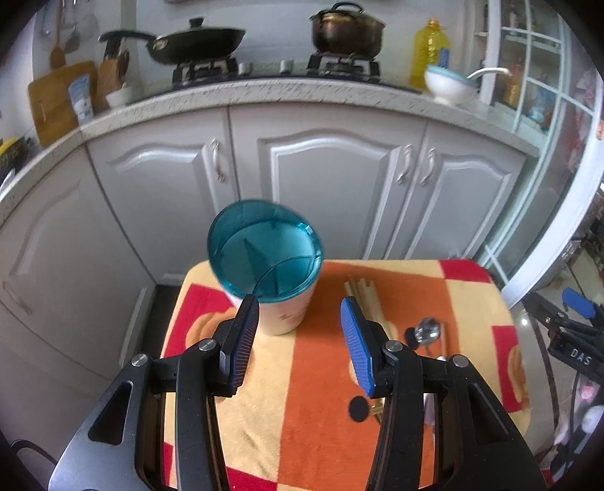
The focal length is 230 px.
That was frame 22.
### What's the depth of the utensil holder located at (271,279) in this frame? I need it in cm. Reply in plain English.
In camera coordinates, the utensil holder located at (271,279) has a depth of 26.0 cm.

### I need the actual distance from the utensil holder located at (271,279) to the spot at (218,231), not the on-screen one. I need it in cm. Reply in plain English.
A string stretched from the utensil holder located at (271,279) to the spot at (218,231) would measure 8.1 cm.

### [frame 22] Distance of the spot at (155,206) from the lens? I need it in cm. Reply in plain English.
The depth of the spot at (155,206) is 57.2 cm.

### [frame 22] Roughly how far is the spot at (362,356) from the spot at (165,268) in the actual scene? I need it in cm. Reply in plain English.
From the spot at (362,356) to the spot at (165,268) it is 88.0 cm.

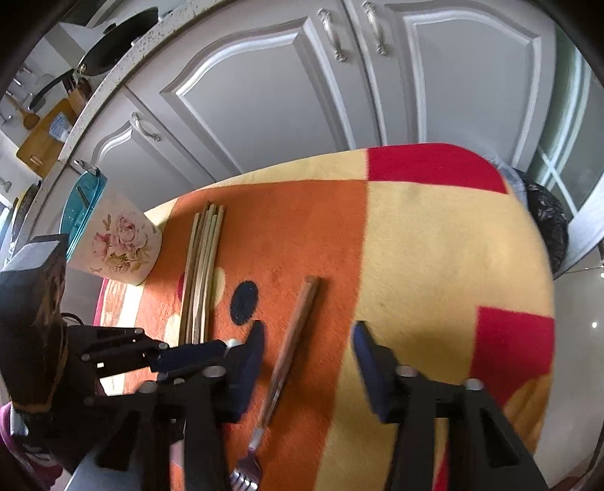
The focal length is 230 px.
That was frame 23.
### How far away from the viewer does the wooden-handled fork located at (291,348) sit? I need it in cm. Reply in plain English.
The estimated depth of the wooden-handled fork located at (291,348) from the camera is 14.9 cm.

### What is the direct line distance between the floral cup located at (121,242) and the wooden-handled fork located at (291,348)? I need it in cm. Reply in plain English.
The actual distance between the floral cup located at (121,242) and the wooden-handled fork located at (291,348) is close to 21.8 cm.

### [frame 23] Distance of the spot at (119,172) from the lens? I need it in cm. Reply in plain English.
Along the camera's viewing axis, the spot at (119,172) is 50.5 cm out.

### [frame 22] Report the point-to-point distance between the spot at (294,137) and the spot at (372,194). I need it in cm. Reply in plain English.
The real-world distance between the spot at (294,137) and the spot at (372,194) is approximately 24.8 cm.

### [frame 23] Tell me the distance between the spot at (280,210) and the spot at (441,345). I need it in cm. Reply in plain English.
The spot at (280,210) and the spot at (441,345) are 16.7 cm apart.

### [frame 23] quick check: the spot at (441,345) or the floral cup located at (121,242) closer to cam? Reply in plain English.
Depth-wise, of the spot at (441,345) and the floral cup located at (121,242), the nearer is the spot at (441,345).

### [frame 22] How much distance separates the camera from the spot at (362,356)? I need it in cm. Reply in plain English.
The distance from the camera to the spot at (362,356) is 7.7 cm.

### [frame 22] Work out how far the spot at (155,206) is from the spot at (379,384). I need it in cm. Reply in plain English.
Measured in 3D, the distance from the spot at (155,206) to the spot at (379,384) is 69.0 cm.

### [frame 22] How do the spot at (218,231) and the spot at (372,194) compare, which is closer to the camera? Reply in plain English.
Measured from the camera, the closer of the spot at (218,231) and the spot at (372,194) is the spot at (218,231).

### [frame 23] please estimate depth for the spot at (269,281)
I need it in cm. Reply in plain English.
The range from the camera to the spot at (269,281) is 18.0 cm.

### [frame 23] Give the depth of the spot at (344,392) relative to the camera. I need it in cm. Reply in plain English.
The image puts the spot at (344,392) at a depth of 13.0 cm.

